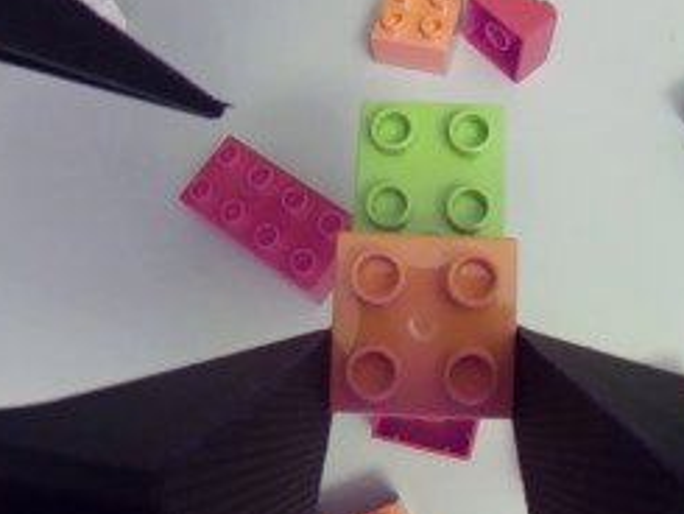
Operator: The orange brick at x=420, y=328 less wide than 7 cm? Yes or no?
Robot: yes
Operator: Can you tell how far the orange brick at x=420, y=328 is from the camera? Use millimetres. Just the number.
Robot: 107
